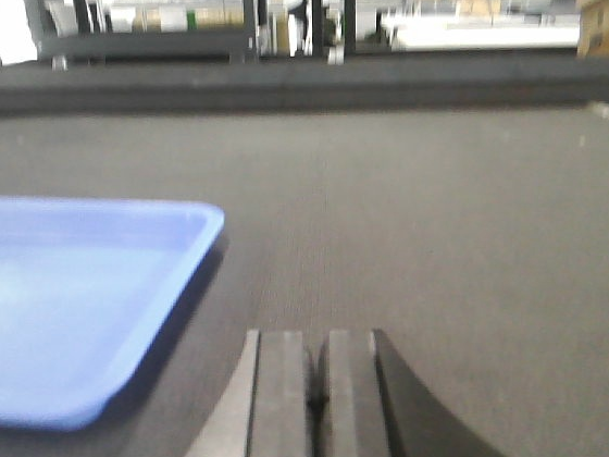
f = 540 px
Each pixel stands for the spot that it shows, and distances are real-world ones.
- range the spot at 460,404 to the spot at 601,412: 7.0 cm
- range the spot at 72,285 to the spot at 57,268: 3.6 cm
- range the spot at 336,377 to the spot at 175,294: 27.4 cm
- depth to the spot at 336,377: 9.7 cm
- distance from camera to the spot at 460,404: 30.5 cm
